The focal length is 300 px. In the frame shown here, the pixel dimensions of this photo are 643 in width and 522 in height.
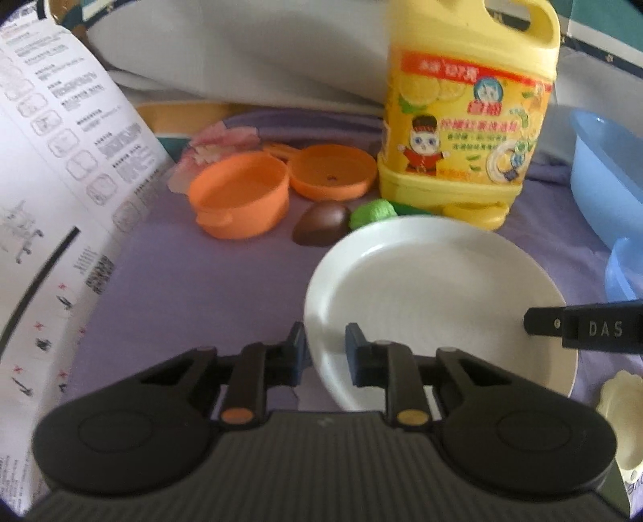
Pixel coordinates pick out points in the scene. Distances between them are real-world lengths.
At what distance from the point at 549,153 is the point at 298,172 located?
344 mm

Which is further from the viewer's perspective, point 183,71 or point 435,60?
point 183,71

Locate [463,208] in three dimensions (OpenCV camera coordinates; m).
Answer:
(0.128, -0.045, 0.251)

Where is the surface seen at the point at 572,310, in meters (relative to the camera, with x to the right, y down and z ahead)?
(0.138, 0.030, 0.121)

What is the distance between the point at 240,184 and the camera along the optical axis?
11.13 inches

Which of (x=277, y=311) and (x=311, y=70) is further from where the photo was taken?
(x=311, y=70)

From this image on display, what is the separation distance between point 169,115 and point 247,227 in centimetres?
27.7

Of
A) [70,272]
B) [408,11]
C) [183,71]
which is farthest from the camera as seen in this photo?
[183,71]

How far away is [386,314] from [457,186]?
139 millimetres

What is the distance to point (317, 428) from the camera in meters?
0.057

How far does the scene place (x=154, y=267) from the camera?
22.8cm

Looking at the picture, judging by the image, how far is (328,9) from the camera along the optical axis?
0.253 m

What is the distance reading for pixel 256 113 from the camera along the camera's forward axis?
32.8 cm

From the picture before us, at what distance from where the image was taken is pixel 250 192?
10.85 inches

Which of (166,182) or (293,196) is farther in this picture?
(166,182)

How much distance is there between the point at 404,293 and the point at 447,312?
0.032 m

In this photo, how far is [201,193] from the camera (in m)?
0.254

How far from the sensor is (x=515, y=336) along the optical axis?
0.536ft

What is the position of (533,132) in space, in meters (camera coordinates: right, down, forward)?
(0.186, -0.111, 0.198)

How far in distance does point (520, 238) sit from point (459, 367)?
22.7 cm

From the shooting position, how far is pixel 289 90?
29.8 cm

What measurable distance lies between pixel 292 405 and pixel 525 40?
0.306 meters

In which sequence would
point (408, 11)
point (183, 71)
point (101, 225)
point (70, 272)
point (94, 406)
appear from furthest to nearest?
point (183, 71) → point (101, 225) → point (70, 272) → point (408, 11) → point (94, 406)
